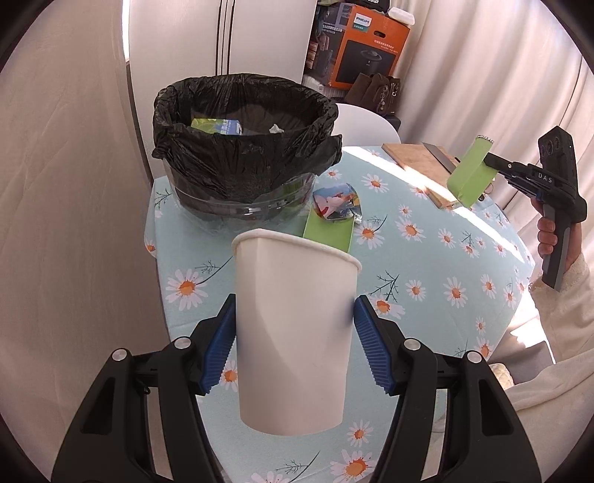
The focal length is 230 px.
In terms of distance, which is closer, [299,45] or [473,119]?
[473,119]

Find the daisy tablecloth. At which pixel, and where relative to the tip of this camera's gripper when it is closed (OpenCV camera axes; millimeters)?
[420,275], offset (215, 25, 223)

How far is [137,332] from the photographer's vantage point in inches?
19.63

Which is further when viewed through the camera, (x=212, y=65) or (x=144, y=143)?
(x=144, y=143)

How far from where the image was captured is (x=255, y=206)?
0.27 meters

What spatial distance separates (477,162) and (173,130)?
1.109 ft

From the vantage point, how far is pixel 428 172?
1.775 ft

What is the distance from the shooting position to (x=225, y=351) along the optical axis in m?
0.09

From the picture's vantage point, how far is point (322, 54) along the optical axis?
95.8cm

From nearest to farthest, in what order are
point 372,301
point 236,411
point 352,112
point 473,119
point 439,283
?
point 236,411, point 372,301, point 439,283, point 352,112, point 473,119

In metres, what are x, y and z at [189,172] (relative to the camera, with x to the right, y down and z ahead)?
(-0.109, -0.070, 0.208)

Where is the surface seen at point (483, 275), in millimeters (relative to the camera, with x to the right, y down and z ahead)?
(421, 77, 381)

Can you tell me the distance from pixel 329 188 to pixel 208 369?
1.259ft

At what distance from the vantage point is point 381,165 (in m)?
0.54

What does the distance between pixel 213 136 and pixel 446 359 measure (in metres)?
0.23

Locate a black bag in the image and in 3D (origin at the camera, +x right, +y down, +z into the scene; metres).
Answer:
[245,149], at (-0.048, -0.086, 0.199)

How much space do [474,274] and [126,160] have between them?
3.791ft

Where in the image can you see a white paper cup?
(293, 331)

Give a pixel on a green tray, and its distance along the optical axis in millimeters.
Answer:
(329,232), 349 millimeters

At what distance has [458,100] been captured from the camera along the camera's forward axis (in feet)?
2.50

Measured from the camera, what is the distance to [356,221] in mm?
396

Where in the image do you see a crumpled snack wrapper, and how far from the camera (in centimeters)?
[336, 204], 38.3 centimeters
